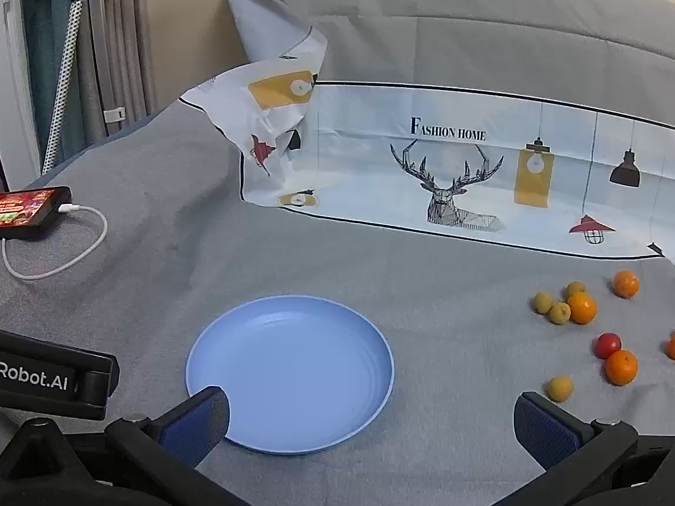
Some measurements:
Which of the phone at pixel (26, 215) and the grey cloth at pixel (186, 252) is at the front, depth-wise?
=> The phone, it seems.
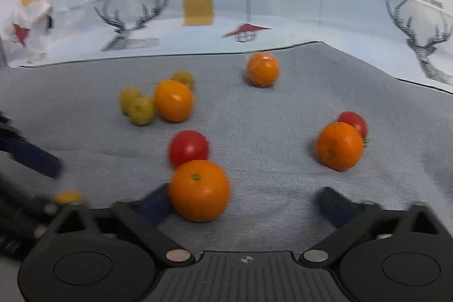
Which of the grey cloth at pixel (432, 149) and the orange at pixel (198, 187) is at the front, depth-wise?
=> The orange, it seems.
